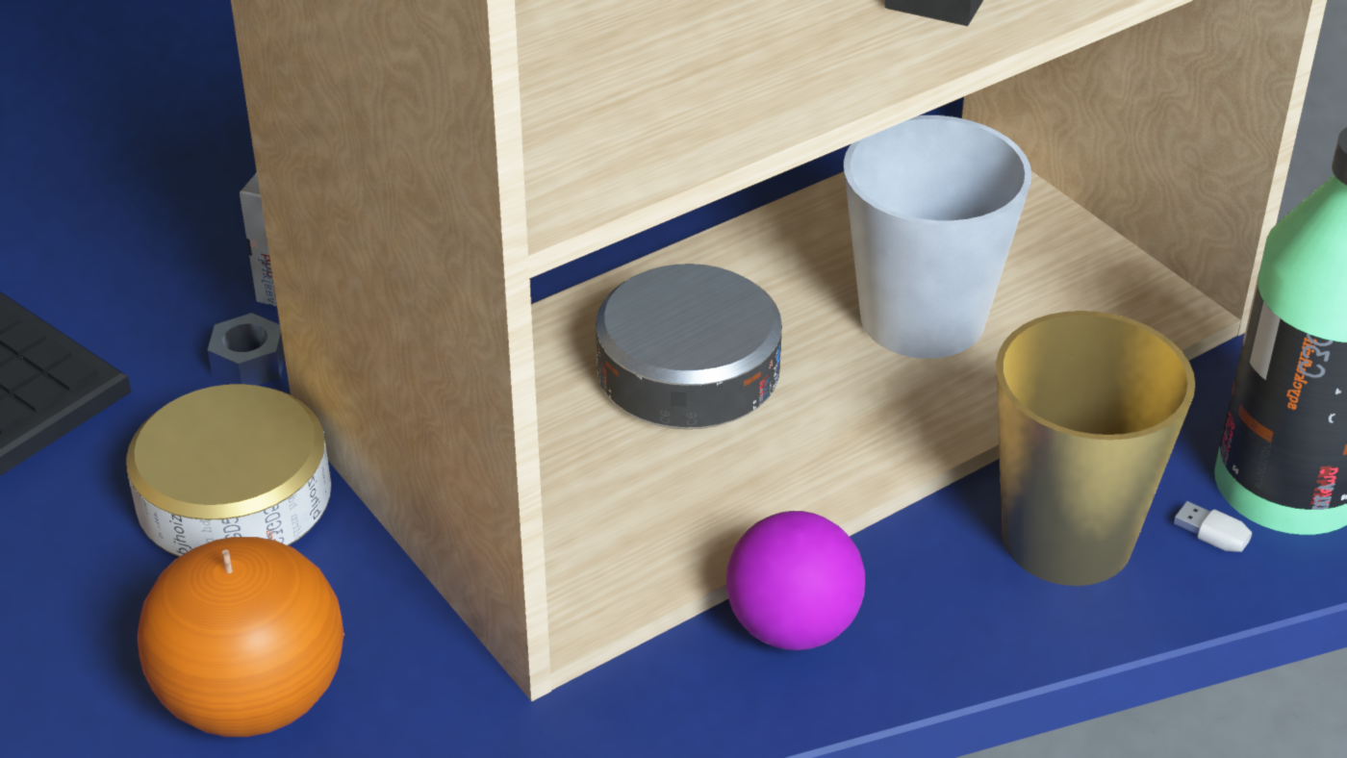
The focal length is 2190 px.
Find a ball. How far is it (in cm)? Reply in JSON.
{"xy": [795, 580], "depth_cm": 86.7}
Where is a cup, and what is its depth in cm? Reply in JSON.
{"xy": [927, 262], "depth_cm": 98.1}
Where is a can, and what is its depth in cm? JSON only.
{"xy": [688, 346], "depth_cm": 98.2}
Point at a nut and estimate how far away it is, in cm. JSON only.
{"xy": [236, 348], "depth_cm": 104.3}
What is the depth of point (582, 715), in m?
0.879
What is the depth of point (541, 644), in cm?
86.7
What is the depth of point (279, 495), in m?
0.927
